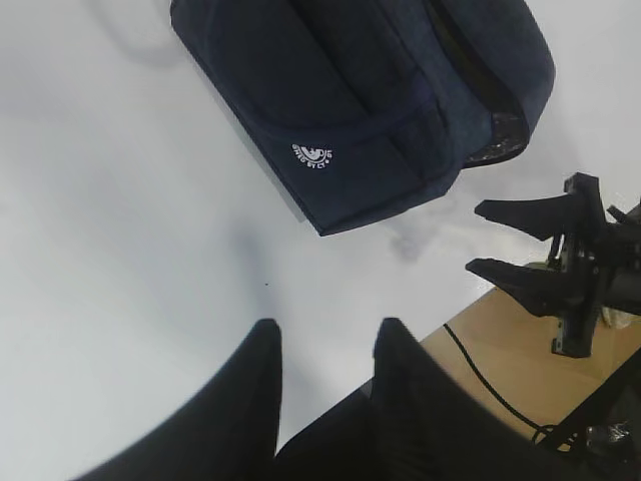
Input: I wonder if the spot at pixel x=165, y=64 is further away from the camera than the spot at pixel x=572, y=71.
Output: nope
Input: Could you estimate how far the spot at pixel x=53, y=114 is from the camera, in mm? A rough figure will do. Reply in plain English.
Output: The spot at pixel x=53, y=114 sits 368 millimetres from the camera.
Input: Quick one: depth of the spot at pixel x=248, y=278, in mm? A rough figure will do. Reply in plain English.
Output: The distance between the lens and the spot at pixel x=248, y=278 is 421 millimetres.
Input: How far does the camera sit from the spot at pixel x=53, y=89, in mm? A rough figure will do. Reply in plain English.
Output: In camera coordinates, the spot at pixel x=53, y=89 has a depth of 370 millimetres.
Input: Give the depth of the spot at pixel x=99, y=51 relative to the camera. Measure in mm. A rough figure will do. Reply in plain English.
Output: Along the camera's viewing axis, the spot at pixel x=99, y=51 is 386 millimetres out.
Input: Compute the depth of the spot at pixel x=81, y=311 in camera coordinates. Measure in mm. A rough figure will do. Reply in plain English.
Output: The camera depth at the spot at pixel x=81, y=311 is 364 millimetres.
